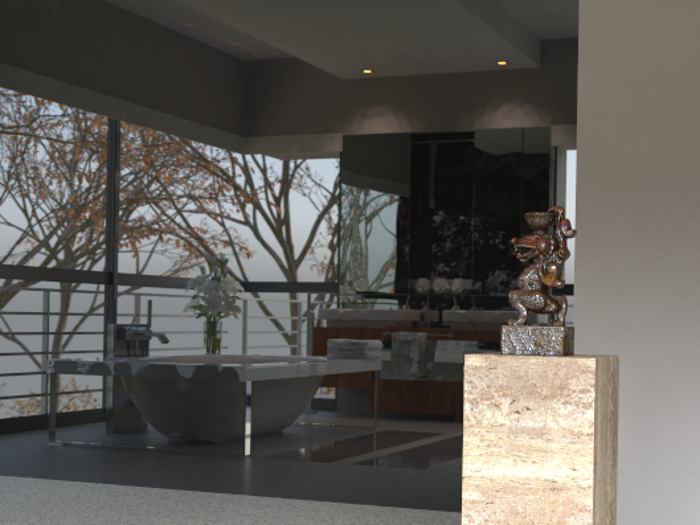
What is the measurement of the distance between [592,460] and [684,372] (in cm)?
179

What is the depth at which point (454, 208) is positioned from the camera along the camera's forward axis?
4.78 metres

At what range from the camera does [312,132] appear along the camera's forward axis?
5062mm

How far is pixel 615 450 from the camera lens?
2966mm

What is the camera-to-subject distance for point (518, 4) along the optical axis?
472 centimetres

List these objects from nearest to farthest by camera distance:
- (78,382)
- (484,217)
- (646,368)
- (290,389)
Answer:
(646,368)
(484,217)
(290,389)
(78,382)

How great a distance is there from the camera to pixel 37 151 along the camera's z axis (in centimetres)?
565

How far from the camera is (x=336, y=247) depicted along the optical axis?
16.4 feet

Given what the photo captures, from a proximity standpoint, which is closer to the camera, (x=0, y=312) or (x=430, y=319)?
(x=430, y=319)

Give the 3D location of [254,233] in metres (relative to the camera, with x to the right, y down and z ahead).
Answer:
(-0.41, -0.13, 5.15)

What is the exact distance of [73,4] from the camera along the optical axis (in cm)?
560

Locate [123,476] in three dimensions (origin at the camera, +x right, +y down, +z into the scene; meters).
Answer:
(-1.03, 0.98, 5.37)

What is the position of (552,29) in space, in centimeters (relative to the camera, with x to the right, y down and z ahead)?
(80, -92, 465)

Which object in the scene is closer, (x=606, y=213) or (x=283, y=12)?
(x=606, y=213)

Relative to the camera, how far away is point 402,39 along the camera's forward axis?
4912 mm

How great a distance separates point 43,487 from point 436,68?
2.53 m

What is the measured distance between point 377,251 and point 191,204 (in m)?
0.93

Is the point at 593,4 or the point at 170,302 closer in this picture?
the point at 593,4

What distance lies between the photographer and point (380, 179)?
16.2 ft

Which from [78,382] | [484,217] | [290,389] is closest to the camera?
[484,217]

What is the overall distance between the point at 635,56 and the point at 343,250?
1.43m

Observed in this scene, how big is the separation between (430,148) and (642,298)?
107 cm

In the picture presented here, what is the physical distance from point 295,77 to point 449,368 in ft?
4.68
